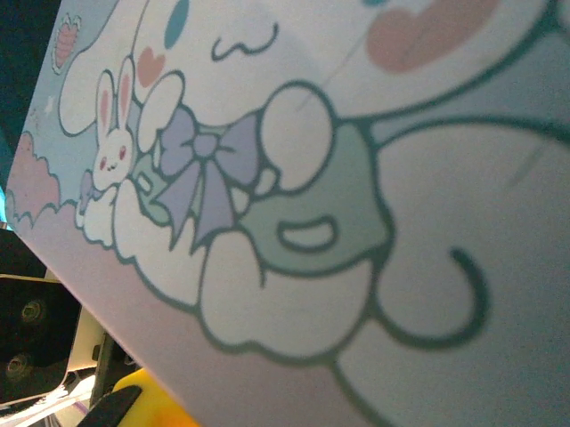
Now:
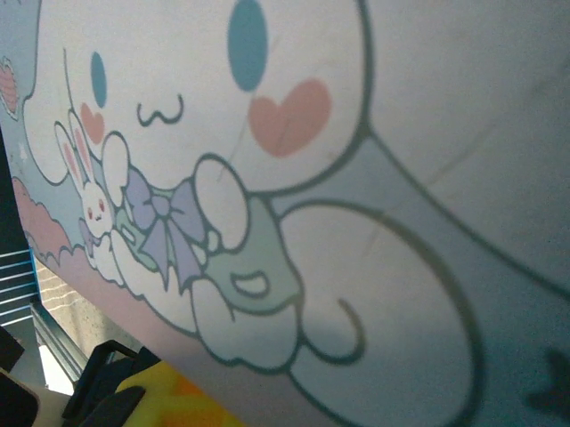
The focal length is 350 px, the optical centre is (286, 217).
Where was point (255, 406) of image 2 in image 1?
on the gripper
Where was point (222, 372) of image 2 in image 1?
on the gripper
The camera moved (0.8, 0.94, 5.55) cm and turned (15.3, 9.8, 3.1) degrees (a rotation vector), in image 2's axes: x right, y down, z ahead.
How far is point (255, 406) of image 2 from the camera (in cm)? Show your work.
In image 1: it moves with the camera, so can't triangulate
Depth by eye ~ 5.2 cm
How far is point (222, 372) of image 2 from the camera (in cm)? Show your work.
In image 1: it moves with the camera, so can't triangulate
Depth by eye ~ 5.7 cm
